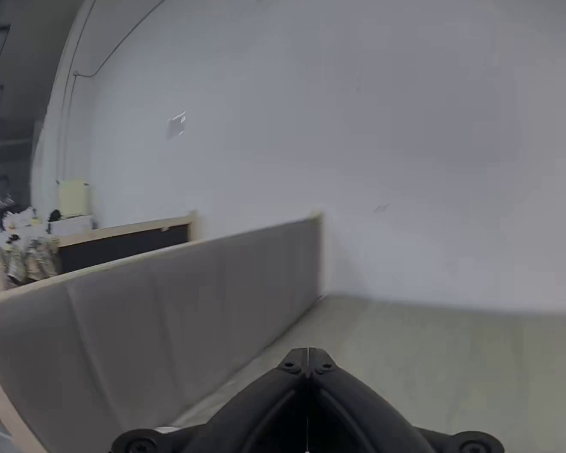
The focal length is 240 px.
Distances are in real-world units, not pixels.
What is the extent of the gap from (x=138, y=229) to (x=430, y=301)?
1.433 meters

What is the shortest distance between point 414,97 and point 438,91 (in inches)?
4.38

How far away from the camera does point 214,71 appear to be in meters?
1.336

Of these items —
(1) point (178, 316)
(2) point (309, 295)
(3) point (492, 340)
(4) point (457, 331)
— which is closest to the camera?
(1) point (178, 316)

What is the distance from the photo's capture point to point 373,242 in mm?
997

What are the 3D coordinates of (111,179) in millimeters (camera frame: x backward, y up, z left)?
(-2198, 532, 1849)

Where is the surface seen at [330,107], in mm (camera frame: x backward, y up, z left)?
(-1019, 548, -206)

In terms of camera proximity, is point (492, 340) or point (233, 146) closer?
point (492, 340)

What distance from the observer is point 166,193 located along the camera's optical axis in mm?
1668

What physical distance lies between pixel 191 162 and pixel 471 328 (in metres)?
1.709

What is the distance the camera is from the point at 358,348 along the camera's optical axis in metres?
0.641

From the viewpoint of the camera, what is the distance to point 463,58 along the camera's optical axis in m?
0.675

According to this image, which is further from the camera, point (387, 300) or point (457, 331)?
point (387, 300)

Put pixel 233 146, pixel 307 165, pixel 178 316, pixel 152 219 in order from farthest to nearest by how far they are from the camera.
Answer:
pixel 152 219, pixel 233 146, pixel 307 165, pixel 178 316

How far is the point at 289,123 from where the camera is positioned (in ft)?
3.705

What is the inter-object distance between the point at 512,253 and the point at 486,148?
44.2cm

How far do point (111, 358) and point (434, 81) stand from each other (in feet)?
4.276

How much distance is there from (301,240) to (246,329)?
0.383 m

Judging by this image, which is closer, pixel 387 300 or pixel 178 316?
pixel 178 316

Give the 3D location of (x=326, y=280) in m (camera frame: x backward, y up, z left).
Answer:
(-1.124, -0.256, -0.206)

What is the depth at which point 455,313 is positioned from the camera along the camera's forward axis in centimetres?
76.4

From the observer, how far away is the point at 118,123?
206.5cm

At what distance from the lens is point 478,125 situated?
2.324 feet
